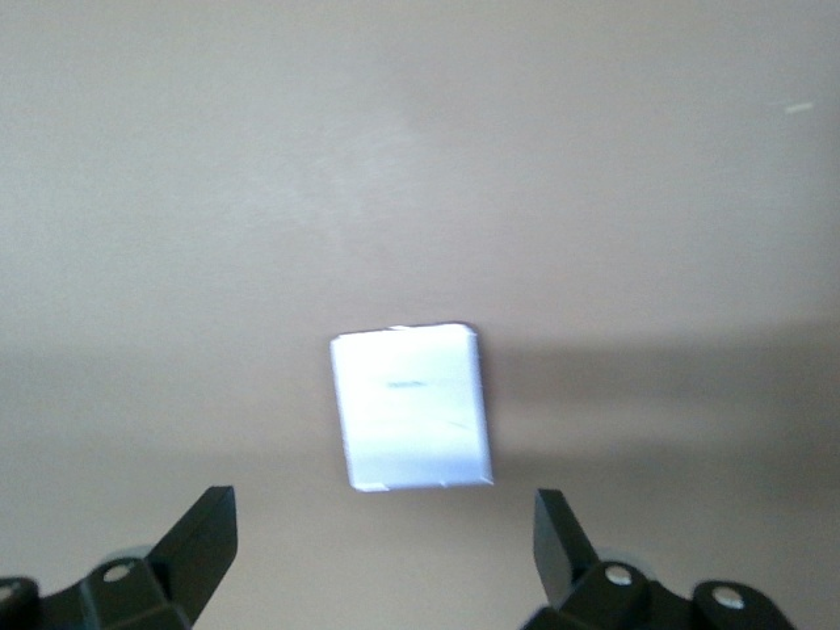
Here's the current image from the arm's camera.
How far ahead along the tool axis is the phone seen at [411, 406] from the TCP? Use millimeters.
110 millimeters.
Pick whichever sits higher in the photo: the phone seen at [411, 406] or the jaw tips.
The phone seen at [411, 406].
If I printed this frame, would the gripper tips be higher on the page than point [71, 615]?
Yes.
